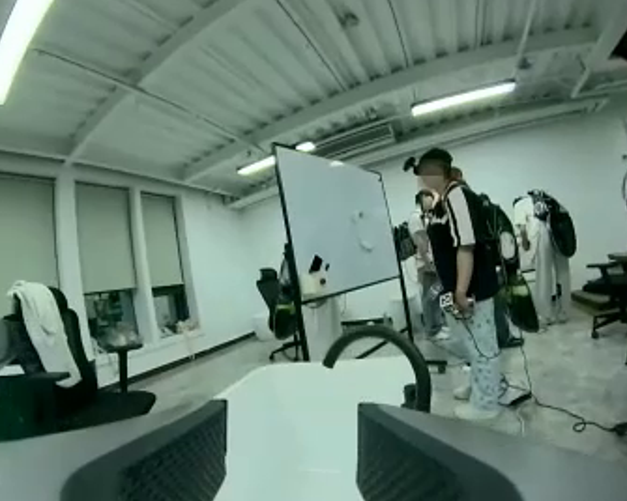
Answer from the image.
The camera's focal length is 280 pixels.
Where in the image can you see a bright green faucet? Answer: not in view
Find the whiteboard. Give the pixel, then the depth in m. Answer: <334, 219>, 1.67 metres
